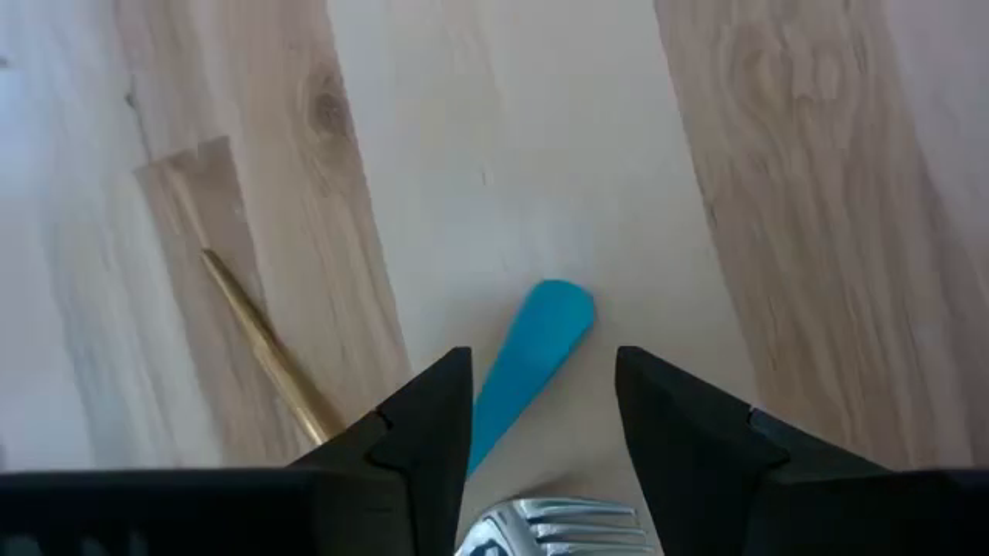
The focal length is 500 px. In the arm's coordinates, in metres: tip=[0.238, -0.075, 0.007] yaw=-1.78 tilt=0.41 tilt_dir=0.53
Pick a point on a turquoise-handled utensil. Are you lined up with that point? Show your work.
Turquoise-handled utensil: pixel (526, 360)
Spot straight below the gripper: (556, 358)
Gap right in the picture ≈ -0.007 m
Gap up in the picture ≈ 0.000 m
Picture right, in the arm's axes = (cos(yaw), sin(yaw)) = (cos(-1.78), sin(-1.78)) = (-0.208, -0.978)
Picture up, in the arm's axes = (-sin(yaw), cos(yaw)) = (0.978, -0.208)
Move = gap right · picture right + gap up · picture up = -0.007 · (-0.208, -0.978) + 0.000 · (0.978, -0.208) = (0.001, 0.007) m
Goal = tip + move = (0.238, -0.075) + (0.001, 0.007) = (0.239, -0.068) m
Length of the move = √(0.001² + 0.007²) = 0.007 m
Lined up (within 0.02 m)? 0.007 < 0.02, so yes
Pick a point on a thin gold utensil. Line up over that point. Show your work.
Thin gold utensil: pixel (266, 351)
Spot straight below the gripper: (556, 358)
Gap right in the picture ≈ -0.091 m
Gap up in the picture ≈ -0.004 m
Picture right, in the arm's axes = (cos(yaw), sin(yaw)) = (cos(-1.78), sin(-1.78)) = (-0.208, -0.978)
Picture up, in the arm's axes = (-sin(yaw), cos(yaw)) = (0.978, -0.208)
Move = gap right · picture right + gap up · picture up = -0.091 · (-0.208, -0.978) + (-0.004) · (0.978, -0.208) = (0.015, 0.090) m
Goal = tip + move = (0.238, -0.075) + (0.015, 0.090) = (0.253, 0.015) m
Length of the move = √(0.015² + 0.090²) = 0.091 m
Lined up before the move (within 0.02 m)? 0.091 ≥ 0.02, so no
